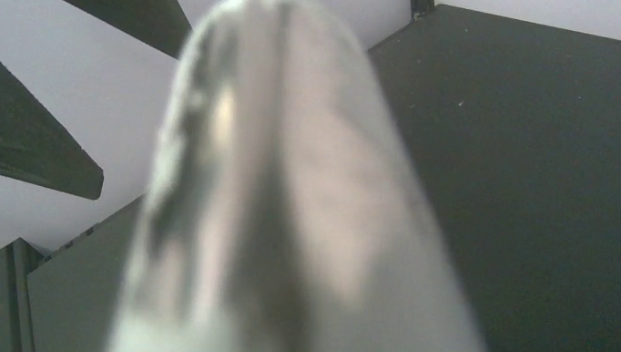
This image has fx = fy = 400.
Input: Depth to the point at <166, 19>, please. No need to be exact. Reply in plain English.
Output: Along the camera's viewing axis, the point at <166, 19> is 18 centimeters out.
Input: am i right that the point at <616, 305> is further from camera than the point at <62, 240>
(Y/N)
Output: N
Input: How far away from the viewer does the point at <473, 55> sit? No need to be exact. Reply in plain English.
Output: The estimated depth of the point at <473, 55> from the camera is 54 centimeters.
